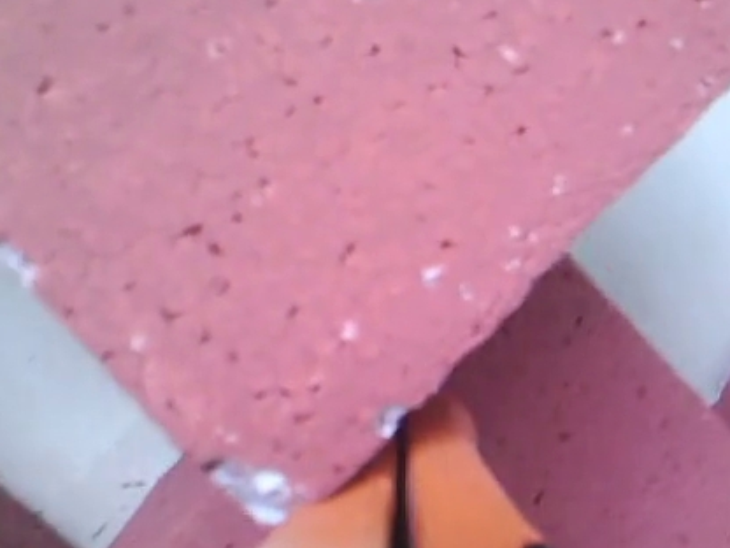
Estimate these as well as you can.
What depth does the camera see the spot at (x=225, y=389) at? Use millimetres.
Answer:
93 millimeters
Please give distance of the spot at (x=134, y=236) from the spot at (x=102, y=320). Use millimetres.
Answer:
9 millimeters
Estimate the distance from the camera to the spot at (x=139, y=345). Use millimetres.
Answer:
92 millimeters
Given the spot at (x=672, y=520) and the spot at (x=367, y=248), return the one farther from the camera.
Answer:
the spot at (x=672, y=520)
